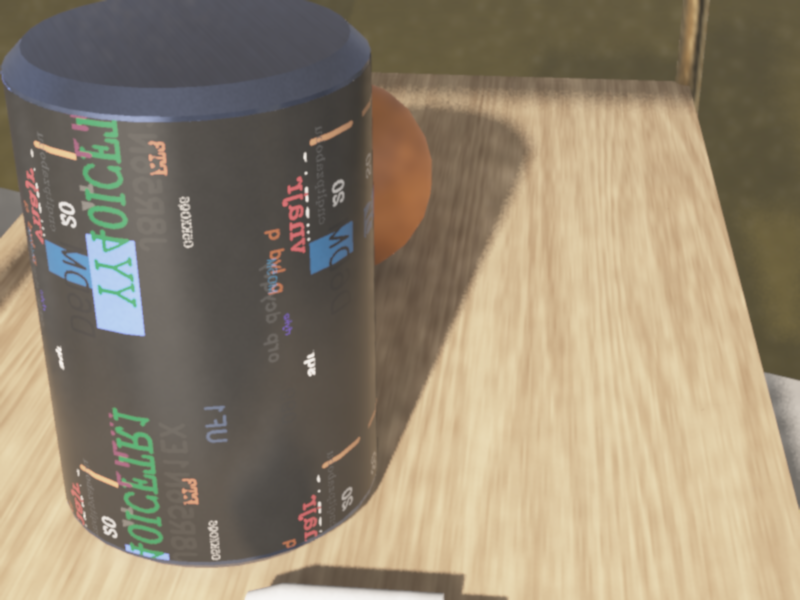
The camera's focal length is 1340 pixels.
Input: Find the depth of the surface at (686, 304). (in meters)
Output: ~0.399 metres
Input: The surface at (72, 161) or the surface at (623, 350), which one's closer?
Output: the surface at (72, 161)
Input: For this image, determine the depth of the can at (202, 269). (in meters)
Output: ~0.254 metres
Input: Give me the depth of the surface at (758, 457). (in meters)
Output: ~0.329 metres
Input: Estimate the distance from the camera to the surface at (254, 52). (in meters)
Output: ~0.259 metres
Input: Could you estimate how far the surface at (160, 123) is from the camera in meters?
Output: ~0.240 metres
